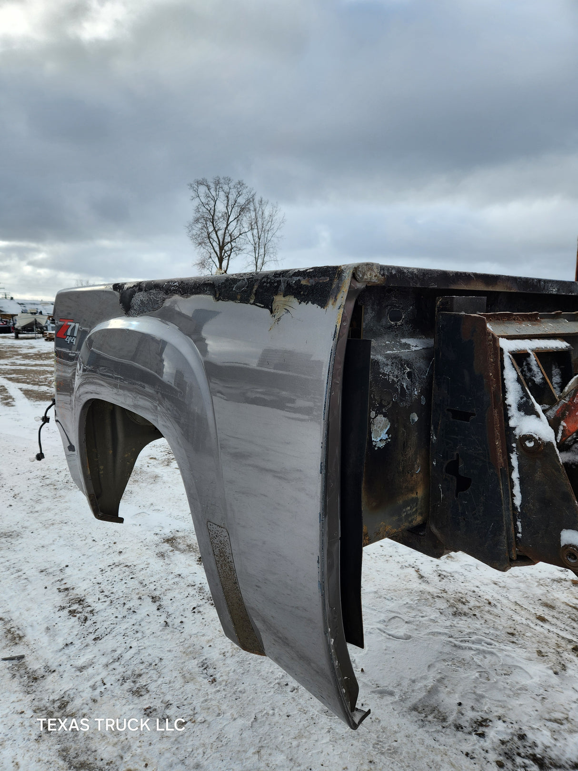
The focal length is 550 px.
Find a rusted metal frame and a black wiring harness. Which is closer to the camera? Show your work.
Rusted metal frame: pixel (468, 443), depth ≈ 112.1 cm
Black wiring harness: pixel (42, 425), depth ≈ 244.6 cm
Depths: 112.1 < 244.6
Closer to the camera: rusted metal frame
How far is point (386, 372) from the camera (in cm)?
115.4
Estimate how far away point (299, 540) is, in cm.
103.0
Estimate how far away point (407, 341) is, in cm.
119.9
